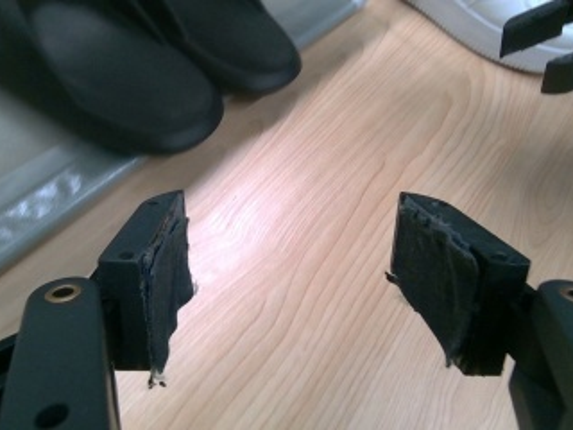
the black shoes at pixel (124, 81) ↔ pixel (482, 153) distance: 30 cm
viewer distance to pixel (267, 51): 29 cm
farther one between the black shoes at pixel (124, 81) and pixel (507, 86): pixel (507, 86)
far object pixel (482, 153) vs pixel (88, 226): pixel (482, 153)
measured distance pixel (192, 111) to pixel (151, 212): 16 cm
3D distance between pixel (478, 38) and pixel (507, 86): 6 cm
